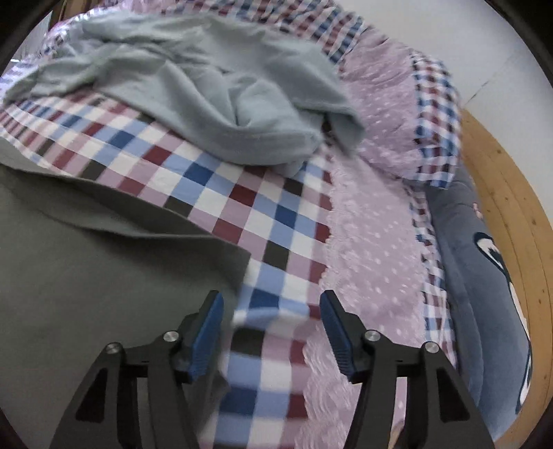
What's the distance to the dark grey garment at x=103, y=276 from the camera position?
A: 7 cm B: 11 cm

B

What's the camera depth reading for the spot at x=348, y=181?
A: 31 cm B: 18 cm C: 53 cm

A

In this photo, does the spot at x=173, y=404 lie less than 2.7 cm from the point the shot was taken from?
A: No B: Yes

A

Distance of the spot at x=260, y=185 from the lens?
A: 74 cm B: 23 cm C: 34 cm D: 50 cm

B

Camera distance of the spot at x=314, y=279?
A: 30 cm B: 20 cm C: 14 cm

B

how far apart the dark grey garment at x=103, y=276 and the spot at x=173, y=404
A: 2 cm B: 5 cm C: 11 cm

C

